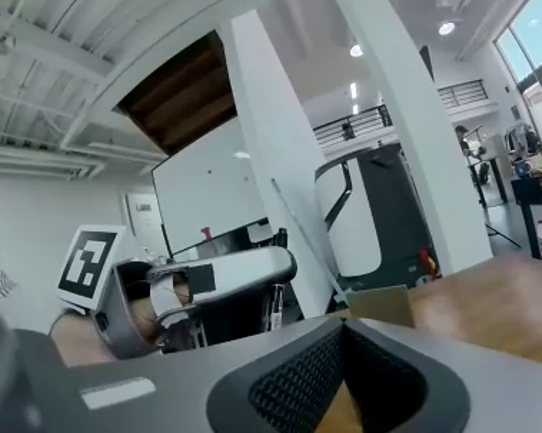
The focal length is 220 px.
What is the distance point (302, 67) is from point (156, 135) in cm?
458.1

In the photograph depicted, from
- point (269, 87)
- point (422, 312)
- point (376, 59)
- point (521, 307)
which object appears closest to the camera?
point (521, 307)

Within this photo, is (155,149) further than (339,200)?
Yes

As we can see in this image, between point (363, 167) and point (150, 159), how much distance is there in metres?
3.139

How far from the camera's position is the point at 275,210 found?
1.260 meters

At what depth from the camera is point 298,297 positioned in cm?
125.3

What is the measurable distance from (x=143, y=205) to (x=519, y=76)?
8684mm

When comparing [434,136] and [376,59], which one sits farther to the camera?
[376,59]

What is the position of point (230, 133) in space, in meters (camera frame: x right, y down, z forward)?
(-0.342, -0.656, 1.736)

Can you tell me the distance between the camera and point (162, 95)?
204.4 centimetres

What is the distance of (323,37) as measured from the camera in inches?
169.45

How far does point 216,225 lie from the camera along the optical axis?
185.7 cm

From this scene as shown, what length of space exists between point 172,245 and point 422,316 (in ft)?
7.104

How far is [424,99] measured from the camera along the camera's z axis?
699 millimetres

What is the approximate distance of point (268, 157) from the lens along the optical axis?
1.294 metres

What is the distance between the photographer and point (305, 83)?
5.412m

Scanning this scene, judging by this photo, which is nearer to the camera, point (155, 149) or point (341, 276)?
point (341, 276)

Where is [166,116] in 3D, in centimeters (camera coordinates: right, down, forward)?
(-115.2, -102.0, 221.8)

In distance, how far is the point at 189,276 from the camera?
0.479 ft

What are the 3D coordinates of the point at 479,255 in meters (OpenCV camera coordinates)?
(0.873, 0.185, 0.633)

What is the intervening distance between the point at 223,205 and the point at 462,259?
5.453 feet

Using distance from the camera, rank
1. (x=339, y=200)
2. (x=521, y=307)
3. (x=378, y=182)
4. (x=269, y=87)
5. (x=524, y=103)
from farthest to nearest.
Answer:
(x=524, y=103)
(x=269, y=87)
(x=339, y=200)
(x=378, y=182)
(x=521, y=307)

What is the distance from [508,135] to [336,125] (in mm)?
5051
